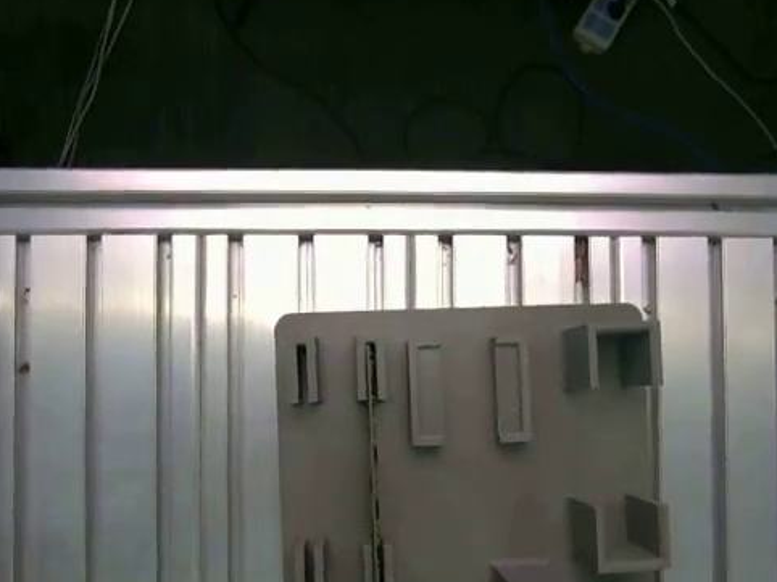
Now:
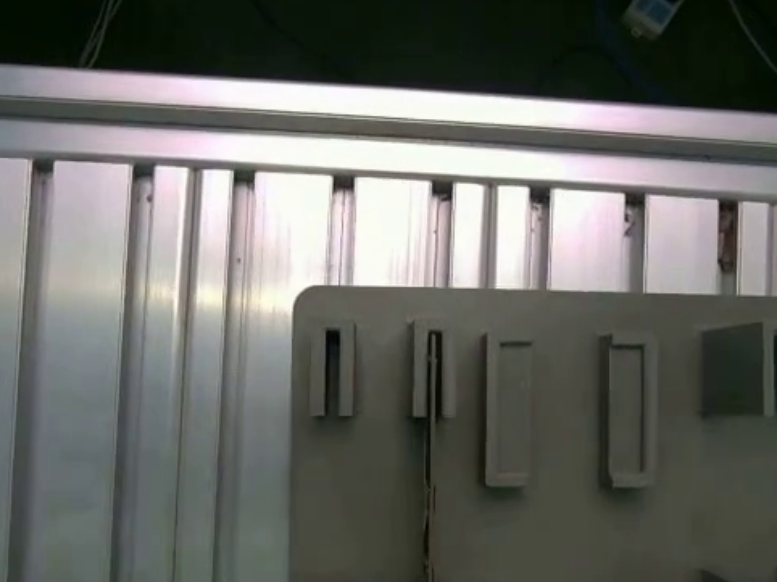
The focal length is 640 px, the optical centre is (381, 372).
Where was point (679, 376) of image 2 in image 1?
[547, 363]
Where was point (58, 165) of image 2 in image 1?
[105, 237]
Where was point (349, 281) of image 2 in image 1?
[312, 308]
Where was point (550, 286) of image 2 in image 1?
[455, 303]
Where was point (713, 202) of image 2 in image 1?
[570, 237]
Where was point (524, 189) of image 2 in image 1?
[434, 236]
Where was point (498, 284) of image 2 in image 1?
[418, 304]
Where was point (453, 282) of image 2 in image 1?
[386, 304]
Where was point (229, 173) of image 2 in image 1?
[225, 236]
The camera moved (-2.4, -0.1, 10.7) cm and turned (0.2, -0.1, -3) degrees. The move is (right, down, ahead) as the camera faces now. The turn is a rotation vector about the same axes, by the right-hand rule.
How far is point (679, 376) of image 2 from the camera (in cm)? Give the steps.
Match in image 1: (547, 363)
Lens distortion: small
With the camera's turn undone = (547, 363) rotated by (-0.2, 0.1, 3) degrees = (548, 374)
Disparity in x = 548 - 679 = -131 px
Pixels from centre = 548 - 381 = 167 px
Depth = (focal length * move right - pixels from centre * move ahead) / disparity = (640 * (-2.4) - 167 * 10.7) / (-131) = (-1536 - 1786.9) / (-131) = -3322.9 / (-131) = 25.4 cm
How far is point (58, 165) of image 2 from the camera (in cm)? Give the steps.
Match in image 1: (105, 237)
Lens distortion: small
With the camera's turn undone = (105, 237) rotated by (-0.2, 0.1, 3) degrees = (114, 225)
Disparity in y = 225 - 165 = 60 px
Pixels from centre = 225 - 372 = -147 px
Depth = (focal length * move down - pixels from centre * move ahead) / disparity = (640 * (-0.1) - (-147) * 10.7) / 60 = (-64 - (-1572.9)) / 60 = 1508.9 / 60 = 25.1 cm
